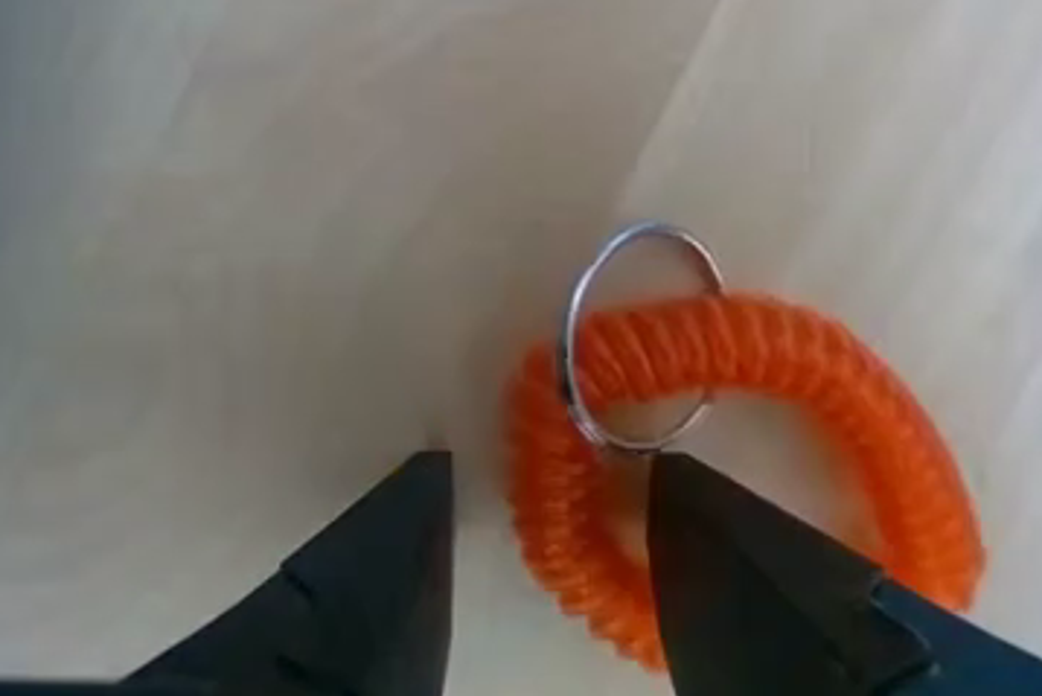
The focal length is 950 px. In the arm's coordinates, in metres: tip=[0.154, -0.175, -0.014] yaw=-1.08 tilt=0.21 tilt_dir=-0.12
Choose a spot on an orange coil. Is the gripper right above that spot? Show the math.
Orange coil: pixel (752, 342)
Going straight down, the gripper lands at: (546, 496)
Offset right in the image ~ 0.021 m
Offset up in the image ~ 0.020 m
Image right, in the arm's axes = (cos(yaw), sin(yaw)) = (cos(-1.08), sin(-1.08)) = (0.471, -0.882)
Image up, in the arm's axes = (-sin(yaw), cos(yaw)) = (0.882, 0.471)
Move = offset right * image right + offset up * image up = 0.021 * (0.471, -0.882) + 0.020 * (0.882, 0.471) = (0.028, -0.009) m
Goal = tip + move = (0.154, -0.175) + (0.028, -0.009) = (0.182, -0.184) m
Length of the move = sqrt(0.028**2 + (-0.009)**2) = 0.029 m
Lined up (within 0.02 m)? 0.029 >= 0.02, so no
